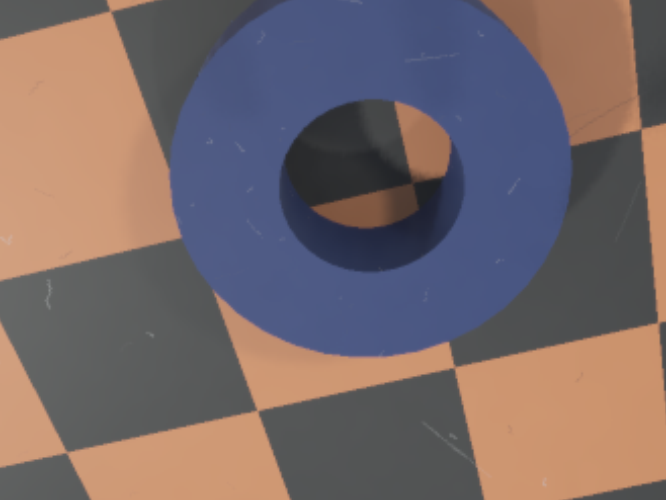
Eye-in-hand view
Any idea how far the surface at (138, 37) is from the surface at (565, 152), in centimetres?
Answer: about 7.8 centimetres
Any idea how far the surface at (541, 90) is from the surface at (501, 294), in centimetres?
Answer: about 3.9 centimetres
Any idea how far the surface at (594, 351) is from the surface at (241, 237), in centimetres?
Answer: about 8.4 centimetres
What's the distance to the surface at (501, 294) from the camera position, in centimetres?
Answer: about 15.7 centimetres
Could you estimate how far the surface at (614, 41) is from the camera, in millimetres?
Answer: about 156 millimetres
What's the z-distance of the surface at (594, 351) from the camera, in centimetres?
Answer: about 18.6 centimetres
